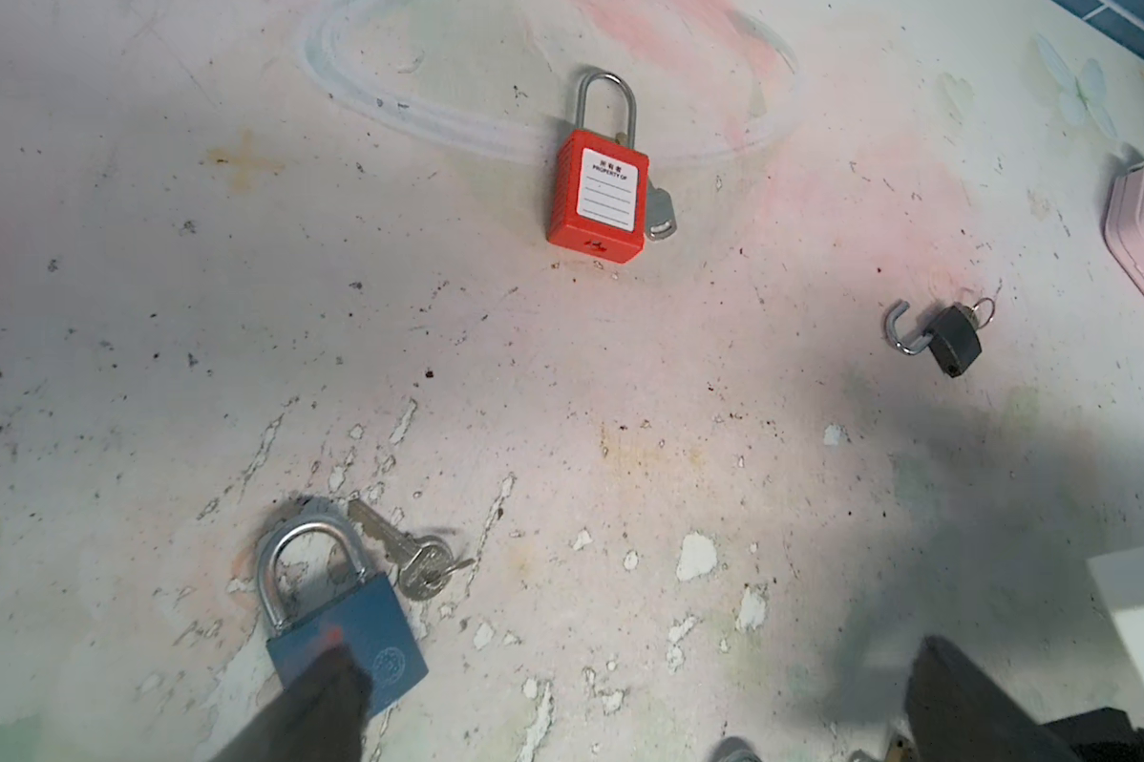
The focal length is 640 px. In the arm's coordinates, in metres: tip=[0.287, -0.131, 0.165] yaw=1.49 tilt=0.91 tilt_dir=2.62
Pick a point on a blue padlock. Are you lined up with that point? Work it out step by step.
Blue padlock: pixel (344, 631)
Going straight down, the gripper lands at: (403, 596)
Offset right in the image ≈ -0.019 m
Offset up in the image ≈ -0.009 m
Image right, in the arm's axes = (cos(yaw), sin(yaw)) = (cos(1.49), sin(1.49)) = (0.081, 0.997)
Image up, in the arm's axes = (-sin(yaw), cos(yaw)) = (-0.997, 0.081)
Move = offset right · image right + offset up · image up = -0.019 · (0.081, 0.997) + (-0.009) · (-0.997, 0.081) = (0.007, -0.020) m
New position = tip + move = (0.287, -0.131) + (0.007, -0.020) = (0.294, -0.151) m
Distance to move = √(0.007² + (-0.020)²) = 0.021 m
Lined up (within 0.02 m)? 0.021 ≥ 0.02, so no
